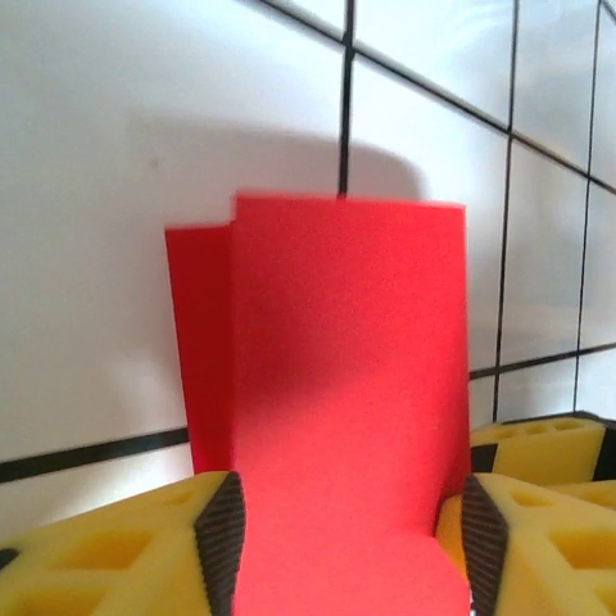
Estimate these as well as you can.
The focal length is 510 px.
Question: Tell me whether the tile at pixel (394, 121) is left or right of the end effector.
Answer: right

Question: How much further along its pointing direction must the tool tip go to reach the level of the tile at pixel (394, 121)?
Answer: 97 mm

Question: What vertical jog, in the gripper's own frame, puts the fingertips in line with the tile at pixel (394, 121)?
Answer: 55 mm up

